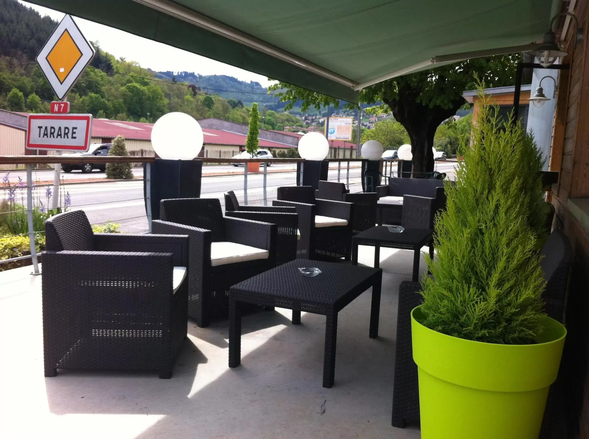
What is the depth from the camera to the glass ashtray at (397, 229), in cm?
456.8
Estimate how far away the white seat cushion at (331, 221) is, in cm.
509.0
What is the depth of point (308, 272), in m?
2.953
